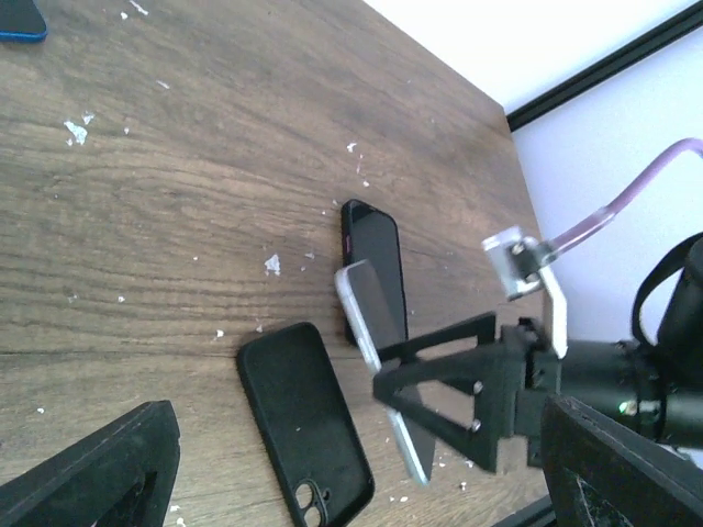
Input: Report the depth value at point (280, 181). Roughly is fine.
Output: 394 mm.
Input: Depth to point (448, 136), please. Roughly is fine.
Output: 677 mm.
Input: What depth does the camera see point (252, 48) at? Roughly is fine.
Output: 427 mm.
Input: What's the distance to point (531, 390) from the camera position? Roughly is fine.
Output: 225 mm.
Input: Between point (379, 210) and point (478, 23), what's closest to the camera?
Output: Point (379, 210).
Input: What's the camera's distance to point (71, 133)? Roughly is fine.
Output: 278 mm.
Input: If I drew a straight line from point (478, 23) to point (71, 133), how long would it be? Roughly is fine.
Output: 653 mm.
